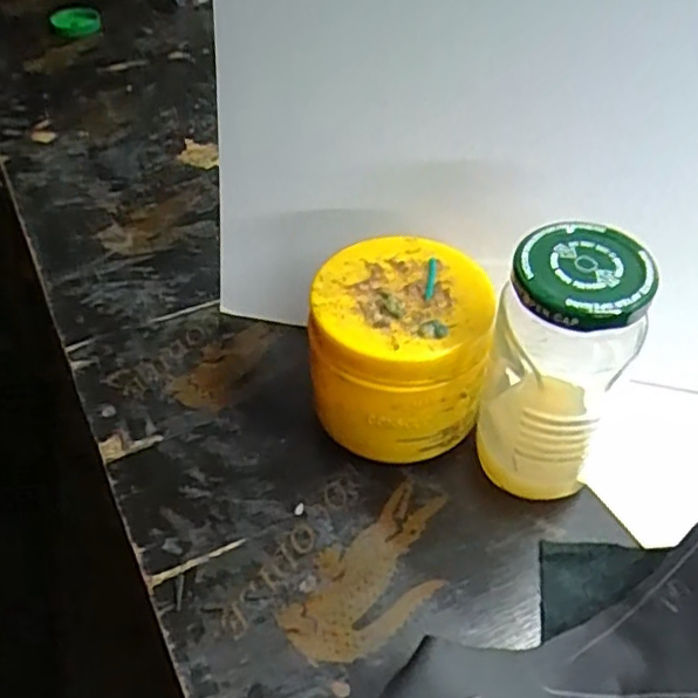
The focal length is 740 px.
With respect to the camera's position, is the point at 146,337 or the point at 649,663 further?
the point at 146,337

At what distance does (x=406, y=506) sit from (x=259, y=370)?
128 millimetres

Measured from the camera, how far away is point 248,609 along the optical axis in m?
0.350

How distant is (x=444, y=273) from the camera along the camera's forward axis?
0.371 m

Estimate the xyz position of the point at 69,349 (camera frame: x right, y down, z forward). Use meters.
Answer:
(-0.179, 0.000, 0.472)

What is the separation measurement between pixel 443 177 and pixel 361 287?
128mm

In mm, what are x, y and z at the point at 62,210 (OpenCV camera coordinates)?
(-227, -110, 585)

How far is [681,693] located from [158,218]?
1.483 ft

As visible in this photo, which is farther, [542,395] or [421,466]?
[421,466]

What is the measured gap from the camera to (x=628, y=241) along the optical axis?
0.309 meters

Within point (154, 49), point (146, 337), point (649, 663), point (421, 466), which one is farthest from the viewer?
point (154, 49)

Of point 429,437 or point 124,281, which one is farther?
point 124,281

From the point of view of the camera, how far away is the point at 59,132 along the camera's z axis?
0.653 meters

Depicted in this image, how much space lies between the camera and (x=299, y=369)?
45.1cm

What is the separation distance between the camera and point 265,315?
18.94 inches

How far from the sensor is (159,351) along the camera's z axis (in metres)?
0.465

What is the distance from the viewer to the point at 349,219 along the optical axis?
0.439 meters

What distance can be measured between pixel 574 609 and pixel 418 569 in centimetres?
7.4

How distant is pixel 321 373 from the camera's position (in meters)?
0.372

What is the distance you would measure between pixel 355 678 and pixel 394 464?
0.112 meters

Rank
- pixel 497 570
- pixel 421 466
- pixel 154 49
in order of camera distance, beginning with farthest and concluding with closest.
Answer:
pixel 154 49 > pixel 421 466 > pixel 497 570

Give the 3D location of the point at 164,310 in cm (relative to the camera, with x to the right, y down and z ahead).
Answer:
(-12.3, -2.5, 49.4)

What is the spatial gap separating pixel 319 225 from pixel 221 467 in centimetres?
15.3
